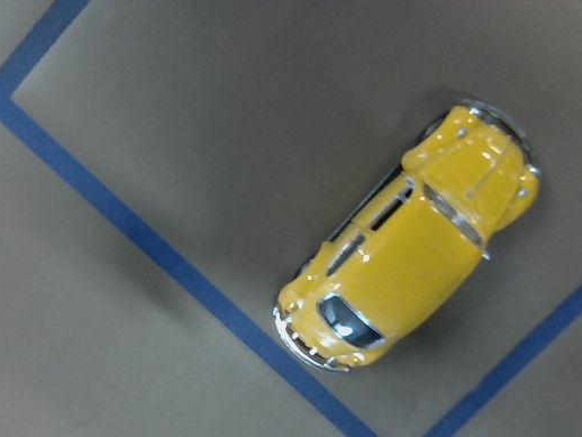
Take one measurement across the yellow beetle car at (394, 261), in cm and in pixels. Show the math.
Physical size ~ 13.3 cm
Endpoints: (304, 361), (516, 126)
Apparent size = sqrt((516 - 304)**2 + (361 - 126)**2) = 316 px
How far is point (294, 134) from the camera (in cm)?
21.8
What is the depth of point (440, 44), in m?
0.213
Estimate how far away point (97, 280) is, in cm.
22.8
